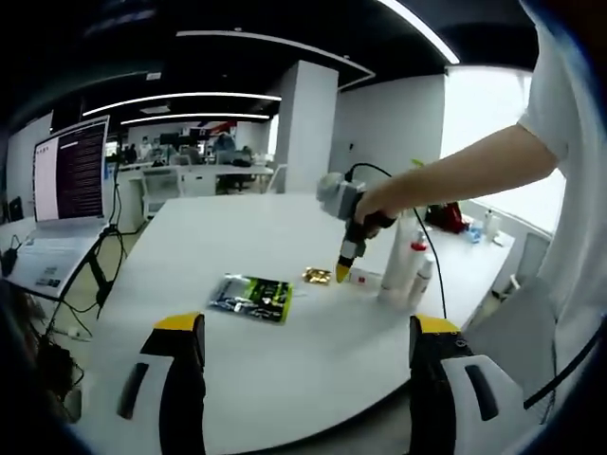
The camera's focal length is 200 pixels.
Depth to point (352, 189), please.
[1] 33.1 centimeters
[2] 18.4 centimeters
1

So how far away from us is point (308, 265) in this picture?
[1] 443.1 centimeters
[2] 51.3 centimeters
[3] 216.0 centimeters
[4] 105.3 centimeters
2

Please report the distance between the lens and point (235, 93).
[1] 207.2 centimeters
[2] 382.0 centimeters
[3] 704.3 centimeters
2

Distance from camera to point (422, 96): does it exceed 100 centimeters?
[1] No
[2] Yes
2

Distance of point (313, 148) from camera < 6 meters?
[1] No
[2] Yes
2

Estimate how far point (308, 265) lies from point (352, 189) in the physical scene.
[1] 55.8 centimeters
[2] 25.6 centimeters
2

